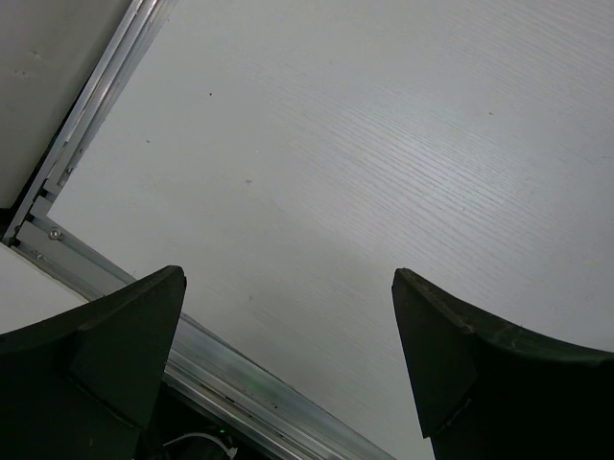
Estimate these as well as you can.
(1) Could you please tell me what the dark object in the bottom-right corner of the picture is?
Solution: It is one of the gripper's black fingers.
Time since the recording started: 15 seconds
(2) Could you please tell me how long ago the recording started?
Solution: The recording started 15 seconds ago.
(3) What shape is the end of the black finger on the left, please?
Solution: It is angular and tapers toward its upper end.
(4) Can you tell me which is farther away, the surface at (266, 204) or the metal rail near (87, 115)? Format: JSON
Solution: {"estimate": "metal rail near (87, 115)"}
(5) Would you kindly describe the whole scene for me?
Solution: The camera looks down at a mostly bare, pale surface with a few small specks and a soft sheen of light. Metal framing runs along its left and lower edges, and two dark gripper fingers reach in from the bottom corners.
